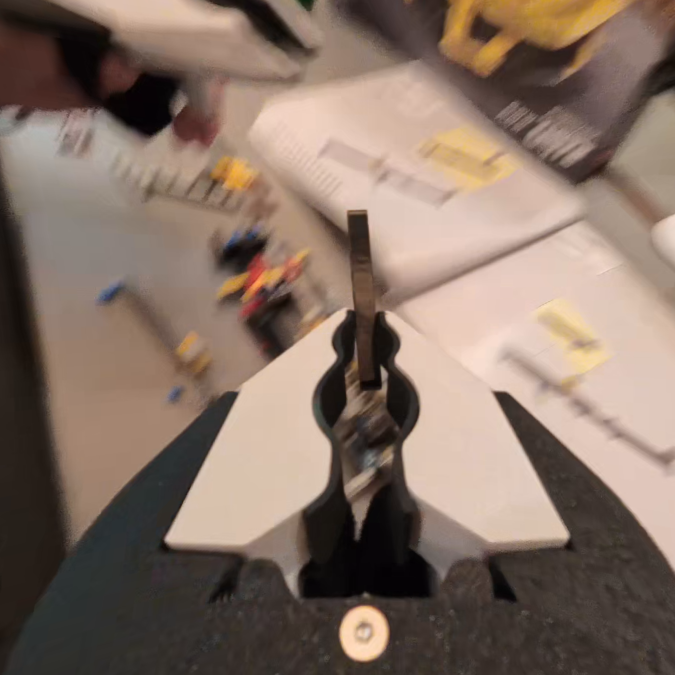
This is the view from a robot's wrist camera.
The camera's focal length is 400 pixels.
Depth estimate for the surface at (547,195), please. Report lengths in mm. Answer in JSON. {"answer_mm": 349}
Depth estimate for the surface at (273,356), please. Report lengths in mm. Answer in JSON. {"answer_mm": 275}
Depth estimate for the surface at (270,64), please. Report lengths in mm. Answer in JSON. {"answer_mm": 161}
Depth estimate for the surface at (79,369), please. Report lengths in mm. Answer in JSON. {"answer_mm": 279}
